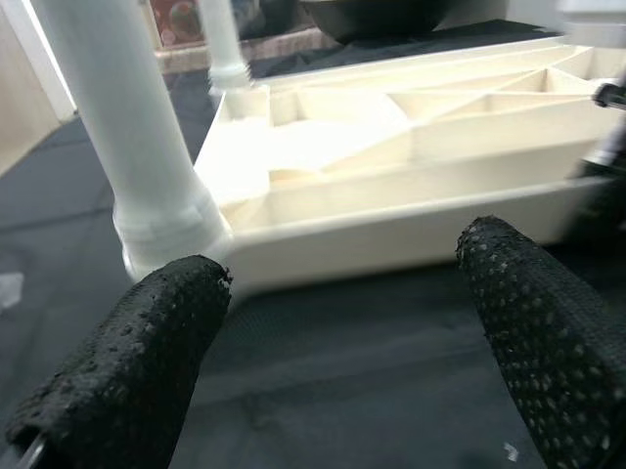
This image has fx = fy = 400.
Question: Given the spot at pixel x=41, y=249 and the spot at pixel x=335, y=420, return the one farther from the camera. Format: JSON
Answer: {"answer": "spot at pixel x=41, y=249"}

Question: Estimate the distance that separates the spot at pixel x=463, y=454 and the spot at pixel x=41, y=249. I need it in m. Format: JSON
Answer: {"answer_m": 0.264}

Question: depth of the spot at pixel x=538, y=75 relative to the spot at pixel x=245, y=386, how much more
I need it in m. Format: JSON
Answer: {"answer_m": 0.138}

